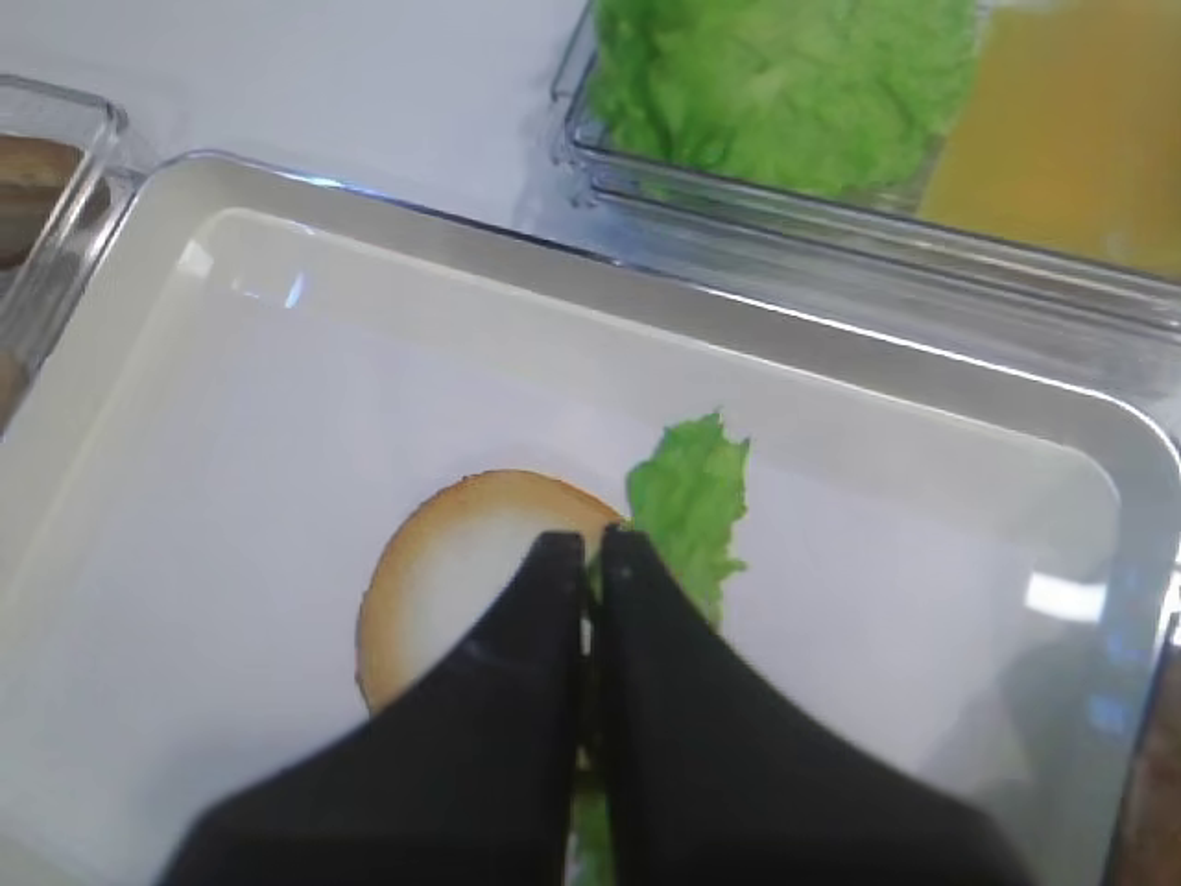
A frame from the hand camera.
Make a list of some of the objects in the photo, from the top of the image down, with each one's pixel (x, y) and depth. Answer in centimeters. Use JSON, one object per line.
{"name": "clear plastic container", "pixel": [884, 226], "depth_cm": 23.5}
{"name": "clear plastic container", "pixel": [37, 298], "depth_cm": 32.9}
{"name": "round bread bun", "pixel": [464, 545], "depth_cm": 27.6}
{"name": "white tray", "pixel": [960, 567], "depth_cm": 26.2}

